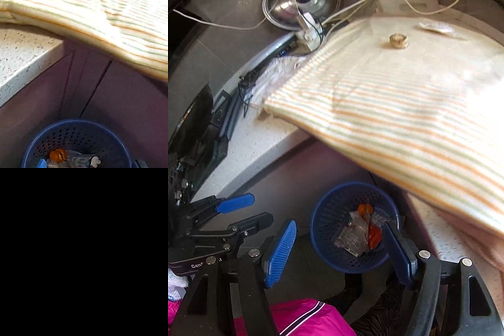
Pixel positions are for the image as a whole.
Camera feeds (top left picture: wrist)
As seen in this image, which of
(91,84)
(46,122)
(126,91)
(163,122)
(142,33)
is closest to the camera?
(142,33)

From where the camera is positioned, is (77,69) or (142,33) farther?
(77,69)

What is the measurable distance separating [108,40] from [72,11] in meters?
0.049

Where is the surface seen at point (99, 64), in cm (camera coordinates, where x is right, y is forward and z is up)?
(2.9, 34.9, 3.8)

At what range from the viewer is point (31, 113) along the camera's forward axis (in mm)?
321

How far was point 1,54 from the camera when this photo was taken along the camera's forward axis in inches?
6.52

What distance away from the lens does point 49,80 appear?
28.5 cm

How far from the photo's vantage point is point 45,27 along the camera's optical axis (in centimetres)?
17.7

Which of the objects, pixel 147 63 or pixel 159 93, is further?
pixel 159 93

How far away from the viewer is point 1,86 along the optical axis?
0.150m

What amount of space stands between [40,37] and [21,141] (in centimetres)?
28.7

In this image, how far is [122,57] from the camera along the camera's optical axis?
18.7 cm

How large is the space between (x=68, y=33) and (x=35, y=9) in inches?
1.64

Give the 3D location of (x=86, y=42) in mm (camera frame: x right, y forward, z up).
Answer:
(3, 183, 43)

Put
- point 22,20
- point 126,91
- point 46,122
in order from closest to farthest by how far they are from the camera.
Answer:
point 22,20 → point 126,91 → point 46,122

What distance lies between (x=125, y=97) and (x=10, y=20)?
0.257 meters

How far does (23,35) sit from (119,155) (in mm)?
356

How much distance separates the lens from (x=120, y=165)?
1.348 feet

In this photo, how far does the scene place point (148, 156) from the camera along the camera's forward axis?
41.8cm

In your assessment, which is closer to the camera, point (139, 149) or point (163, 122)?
point (163, 122)

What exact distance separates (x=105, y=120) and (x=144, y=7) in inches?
12.30

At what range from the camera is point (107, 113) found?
1.440 feet

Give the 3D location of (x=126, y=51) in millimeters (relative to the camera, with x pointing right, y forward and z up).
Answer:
(44, 187, 35)
